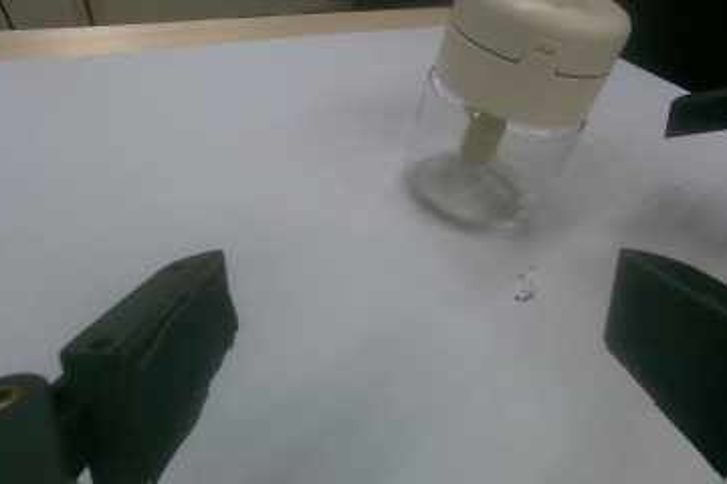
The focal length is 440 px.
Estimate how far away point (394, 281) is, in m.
0.209
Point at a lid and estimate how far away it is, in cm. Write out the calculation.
Position in the image: (528, 55)
Edges: (437, 63), (612, 63)
Apparent span = 612 − 437 = 175 px
Real span ≈ 7.5 cm
Distance = focal length × real span ÷ apparent span = 440 × 7.5 ÷ 175 = 18.9 cm
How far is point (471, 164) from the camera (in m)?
0.218
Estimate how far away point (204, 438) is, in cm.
14.5
